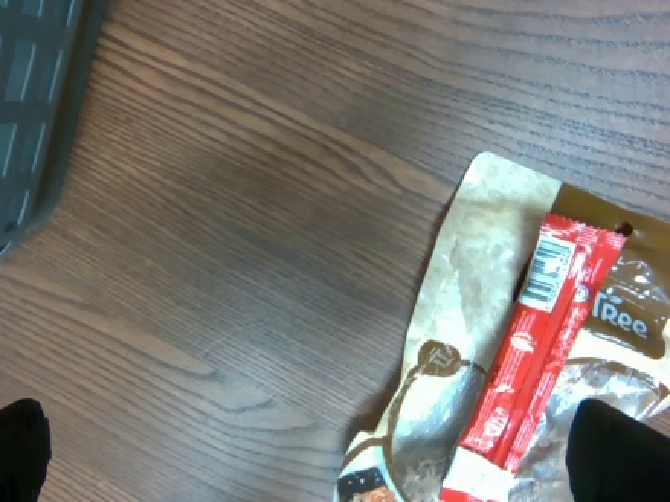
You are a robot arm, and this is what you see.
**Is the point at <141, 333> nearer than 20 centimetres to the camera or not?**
no

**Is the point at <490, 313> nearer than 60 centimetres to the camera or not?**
yes

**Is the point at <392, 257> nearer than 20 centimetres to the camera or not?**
no

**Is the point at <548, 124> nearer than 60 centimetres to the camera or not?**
yes

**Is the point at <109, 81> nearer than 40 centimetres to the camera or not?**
yes

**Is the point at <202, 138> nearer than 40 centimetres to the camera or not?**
yes

